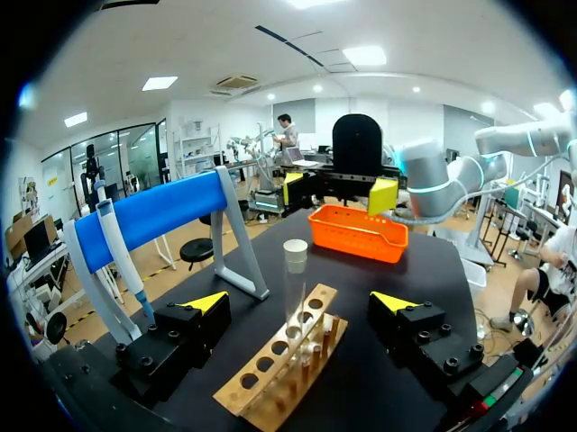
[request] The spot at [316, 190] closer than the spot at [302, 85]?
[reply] Yes.
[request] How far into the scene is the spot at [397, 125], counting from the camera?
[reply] Roughly 4.03 meters.
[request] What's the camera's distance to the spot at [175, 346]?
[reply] Roughly 0.05 meters.
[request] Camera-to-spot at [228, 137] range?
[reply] Roughly 4.78 meters.
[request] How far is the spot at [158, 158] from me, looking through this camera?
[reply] Roughly 4.24 meters.
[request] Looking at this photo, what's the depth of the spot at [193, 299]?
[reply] Roughly 0.37 meters.
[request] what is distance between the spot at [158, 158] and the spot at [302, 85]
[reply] Roughly 4.43 meters.
